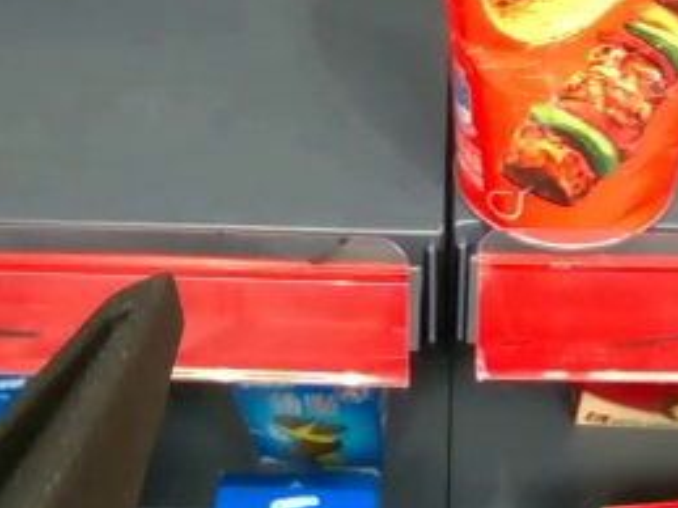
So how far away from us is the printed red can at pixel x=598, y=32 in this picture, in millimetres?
194 mm

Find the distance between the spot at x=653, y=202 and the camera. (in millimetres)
231 mm

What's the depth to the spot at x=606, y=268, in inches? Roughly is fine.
9 in

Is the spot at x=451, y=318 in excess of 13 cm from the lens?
yep

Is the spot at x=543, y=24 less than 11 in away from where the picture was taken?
yep

